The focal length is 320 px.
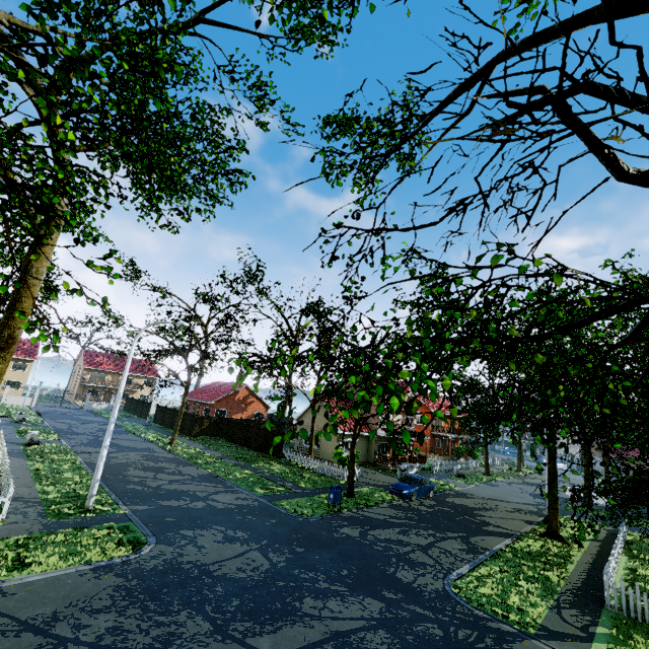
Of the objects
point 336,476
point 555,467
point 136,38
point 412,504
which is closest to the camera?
point 136,38

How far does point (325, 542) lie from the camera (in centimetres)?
1409

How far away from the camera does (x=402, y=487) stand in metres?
22.9

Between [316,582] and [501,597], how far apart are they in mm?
6514

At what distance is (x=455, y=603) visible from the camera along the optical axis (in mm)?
10680

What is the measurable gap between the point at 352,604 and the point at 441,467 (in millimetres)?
30478

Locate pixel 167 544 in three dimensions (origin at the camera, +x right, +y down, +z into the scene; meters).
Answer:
(-5.81, 8.15, 12.04)

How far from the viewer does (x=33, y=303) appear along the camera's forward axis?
6078mm

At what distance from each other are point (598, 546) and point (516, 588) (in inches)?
418

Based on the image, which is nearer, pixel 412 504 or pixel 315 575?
pixel 315 575

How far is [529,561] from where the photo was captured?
14.6 m

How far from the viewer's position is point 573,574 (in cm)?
1402

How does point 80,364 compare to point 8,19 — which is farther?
point 80,364

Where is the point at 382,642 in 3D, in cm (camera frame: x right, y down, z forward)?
(151, 825, 842)

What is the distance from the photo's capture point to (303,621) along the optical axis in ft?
29.0

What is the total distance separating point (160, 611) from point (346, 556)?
23.4 ft

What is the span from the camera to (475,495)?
90.5 ft

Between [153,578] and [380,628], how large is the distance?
6817mm

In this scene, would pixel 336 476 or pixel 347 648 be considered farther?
pixel 336 476

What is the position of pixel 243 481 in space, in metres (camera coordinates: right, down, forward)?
(-5.46, 10.61, 21.98)

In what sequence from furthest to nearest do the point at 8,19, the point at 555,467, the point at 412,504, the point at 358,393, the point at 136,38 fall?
1. the point at 412,504
2. the point at 555,467
3. the point at 8,19
4. the point at 136,38
5. the point at 358,393

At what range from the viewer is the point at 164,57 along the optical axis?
15.8 feet

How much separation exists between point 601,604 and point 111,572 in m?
16.9
